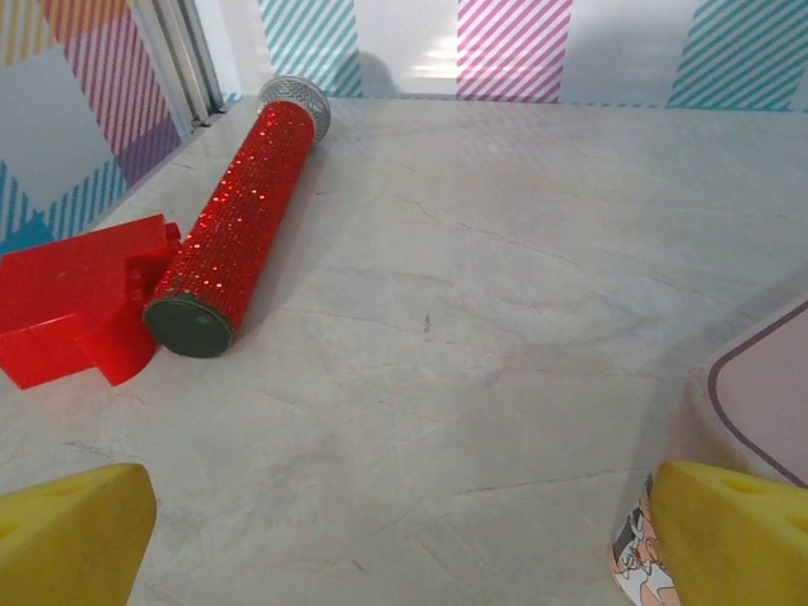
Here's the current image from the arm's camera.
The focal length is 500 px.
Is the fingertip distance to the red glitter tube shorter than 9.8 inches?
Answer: yes
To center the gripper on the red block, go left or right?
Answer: left
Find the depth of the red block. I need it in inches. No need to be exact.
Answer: approximately 8 inches
